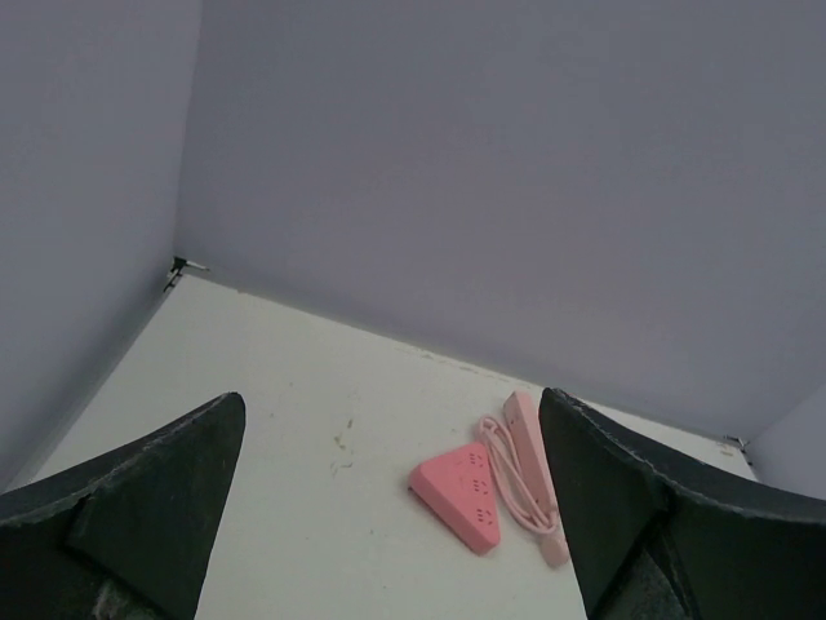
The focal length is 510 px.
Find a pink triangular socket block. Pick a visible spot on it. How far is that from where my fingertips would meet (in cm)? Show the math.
Where the fingertips would meet: at (393, 397), depth ≈ 14.8 cm
Pink triangular socket block: at (471, 491), depth ≈ 64.7 cm
Ahead = object depth - fingertip depth = 64.7 - 14.8 = 49.9 cm
Right of the fingertips ≈ 7.3 cm
Down from the fingertips ≈ 20.4 cm
Total distance = √(ahead² + right² + down²) = √(49.9² + 7.3² + 20.4²) = 54.4 cm
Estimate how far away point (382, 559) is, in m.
0.57
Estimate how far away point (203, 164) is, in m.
0.73
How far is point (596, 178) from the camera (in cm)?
71.5
